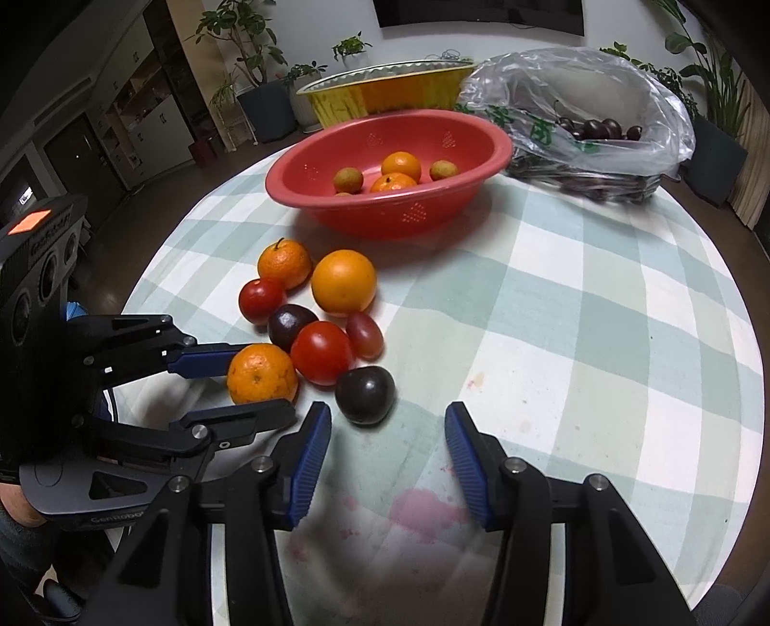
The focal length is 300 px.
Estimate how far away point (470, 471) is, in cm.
8.4
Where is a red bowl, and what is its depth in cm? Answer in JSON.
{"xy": [474, 144], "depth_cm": 21.0}
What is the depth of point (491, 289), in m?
0.170
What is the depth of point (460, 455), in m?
0.097
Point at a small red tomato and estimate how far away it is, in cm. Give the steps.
Position in the image: (322, 353)
Edge pixels: (301, 373), (343, 331)
Apparent size = √((343 − 301)² + (373 − 331)²) = 59 px
Actual size ≈ 2.9 cm
Distance from the camera = focal length × actual size ÷ apparent size = 300 × 2.9 ÷ 59 = 14.7 cm
